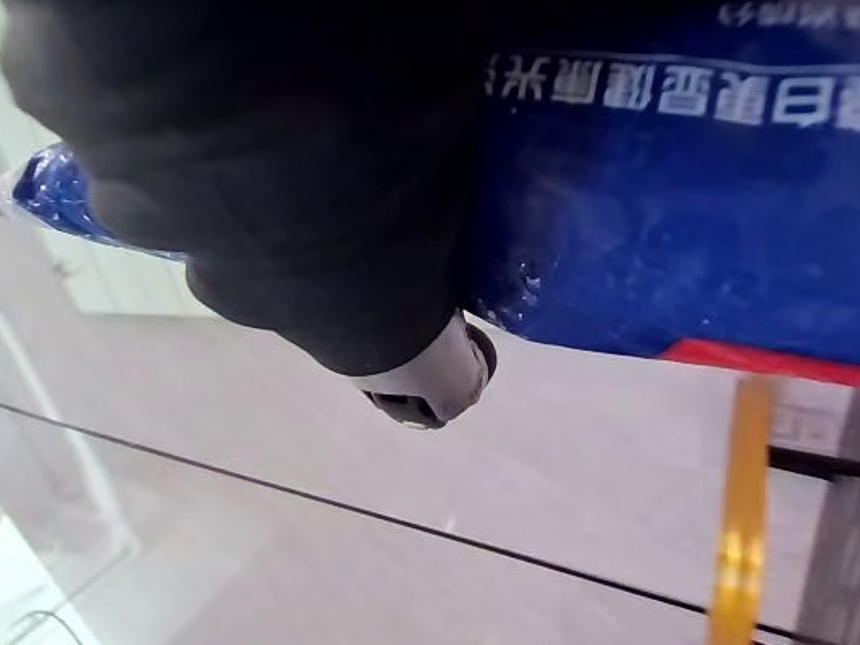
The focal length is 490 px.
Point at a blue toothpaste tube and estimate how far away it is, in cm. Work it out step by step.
Pixel: (726, 219)
Endpoints: (720, 4), (720, 364)
Span in pixels = 364 - 4 = 360 px
True span ≈ 4.8 cm
Distance = focal length × true span / span in pixels = 490 × 4.8 / 360 = 6.5 cm
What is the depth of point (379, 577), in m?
0.472
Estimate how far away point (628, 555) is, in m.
0.327
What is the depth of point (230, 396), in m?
0.465
